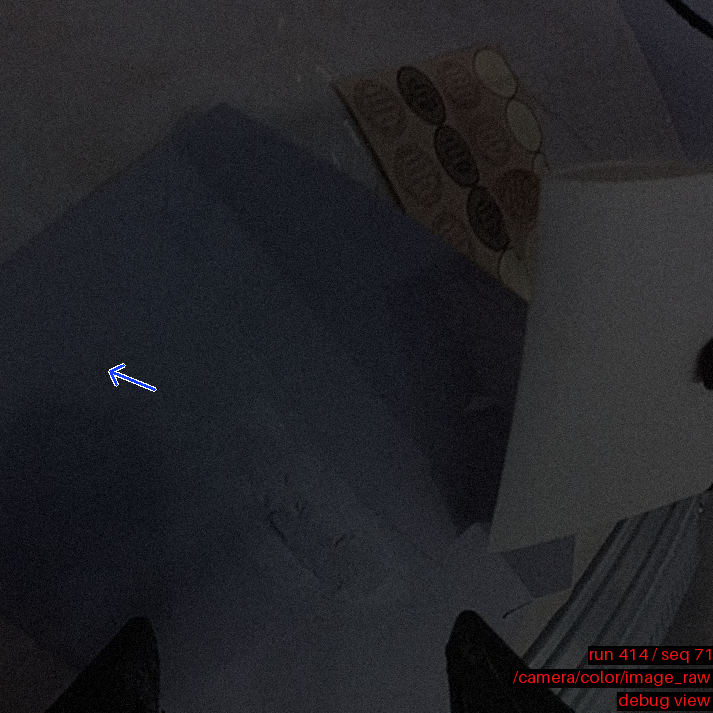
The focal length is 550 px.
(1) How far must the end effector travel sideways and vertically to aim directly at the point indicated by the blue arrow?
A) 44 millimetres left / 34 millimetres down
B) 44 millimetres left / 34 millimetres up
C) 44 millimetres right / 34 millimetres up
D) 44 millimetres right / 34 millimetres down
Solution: B
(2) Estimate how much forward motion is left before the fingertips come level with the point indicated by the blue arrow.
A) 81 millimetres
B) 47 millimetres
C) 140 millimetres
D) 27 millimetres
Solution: B
